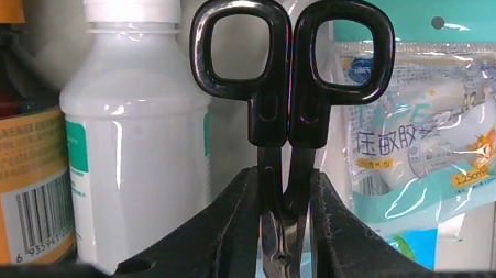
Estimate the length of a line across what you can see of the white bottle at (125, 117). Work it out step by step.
Real size ≈ 4.1 cm
Edges: (66, 124), (206, 108)
Size in pixels = √((206 − 66)² + (124 − 108)²) = 141 px
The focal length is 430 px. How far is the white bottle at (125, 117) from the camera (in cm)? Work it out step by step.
Depth = focal length × real size ÷ size in pixels = 430 × 4.1 ÷ 141 = 12.5 cm
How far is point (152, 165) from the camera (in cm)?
12.7
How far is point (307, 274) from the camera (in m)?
0.157
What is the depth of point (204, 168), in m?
0.142
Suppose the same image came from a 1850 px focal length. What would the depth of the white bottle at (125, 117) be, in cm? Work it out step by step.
Depth = focal length × real size ÷ size in pixels = 1850 × 4.1 ÷ 141 = 53.8 cm
